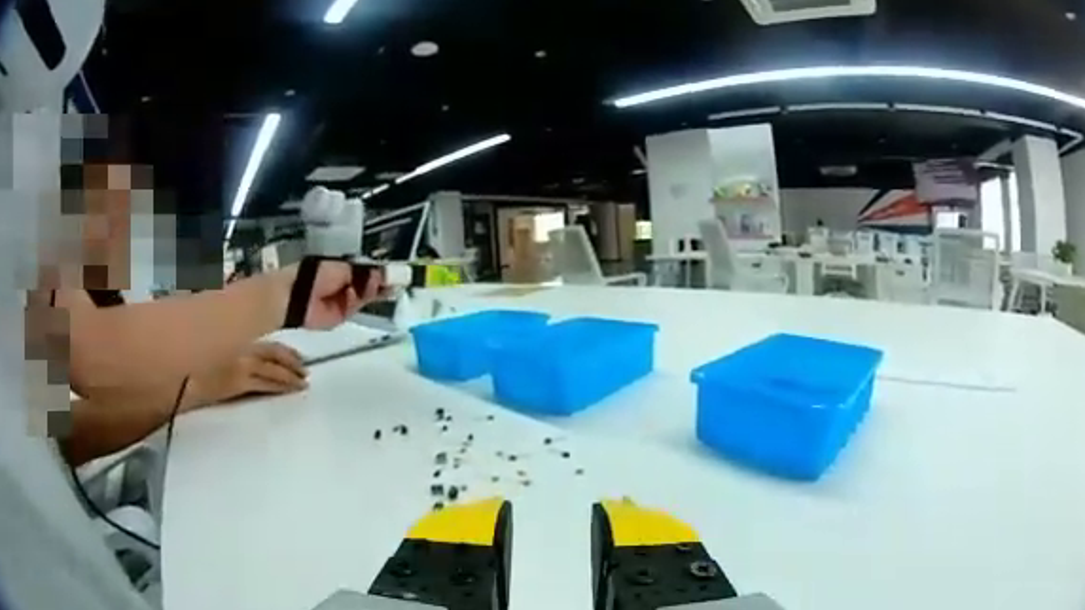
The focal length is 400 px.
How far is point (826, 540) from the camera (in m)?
0.149
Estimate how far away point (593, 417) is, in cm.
34.6
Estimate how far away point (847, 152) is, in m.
3.869
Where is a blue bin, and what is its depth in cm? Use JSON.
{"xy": [570, 366], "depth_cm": 34.7}
